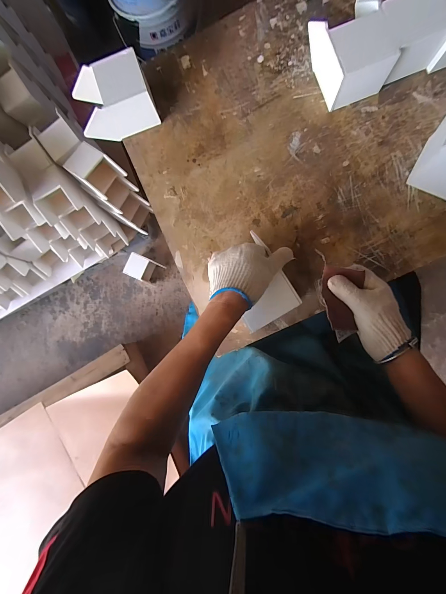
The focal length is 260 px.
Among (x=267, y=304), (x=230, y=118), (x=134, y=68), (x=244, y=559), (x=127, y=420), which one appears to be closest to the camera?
(x=244, y=559)

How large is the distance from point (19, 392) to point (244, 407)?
133.8cm

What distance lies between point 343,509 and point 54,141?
0.967 metres

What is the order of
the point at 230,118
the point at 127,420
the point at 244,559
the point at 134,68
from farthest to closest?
the point at 230,118, the point at 134,68, the point at 127,420, the point at 244,559

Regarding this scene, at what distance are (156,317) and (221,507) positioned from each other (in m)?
1.016

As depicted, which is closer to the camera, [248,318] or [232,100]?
[248,318]

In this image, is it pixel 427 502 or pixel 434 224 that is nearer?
pixel 427 502

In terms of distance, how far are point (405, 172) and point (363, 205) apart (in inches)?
3.81

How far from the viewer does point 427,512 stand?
15.1cm

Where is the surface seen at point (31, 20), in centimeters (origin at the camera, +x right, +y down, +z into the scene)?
(-69.9, -100.6, 94.2)

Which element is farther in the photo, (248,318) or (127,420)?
(248,318)

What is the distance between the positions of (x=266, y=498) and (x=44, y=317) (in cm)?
138.9

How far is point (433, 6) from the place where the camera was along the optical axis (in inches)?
16.11

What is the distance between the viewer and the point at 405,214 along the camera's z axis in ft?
1.544

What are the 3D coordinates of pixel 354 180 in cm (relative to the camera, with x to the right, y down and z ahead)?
(24.7, -21.8, 48.5)

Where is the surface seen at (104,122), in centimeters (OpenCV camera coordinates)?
(-22.5, -33.2, 49.2)

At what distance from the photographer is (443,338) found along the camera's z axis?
98.5 cm

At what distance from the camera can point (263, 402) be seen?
35.2 centimetres

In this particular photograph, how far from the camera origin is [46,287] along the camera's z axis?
1.047 meters

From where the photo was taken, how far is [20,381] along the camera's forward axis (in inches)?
49.46

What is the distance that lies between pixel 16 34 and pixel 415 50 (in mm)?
1127

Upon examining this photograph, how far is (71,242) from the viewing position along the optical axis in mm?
971

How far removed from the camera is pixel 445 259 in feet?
3.377
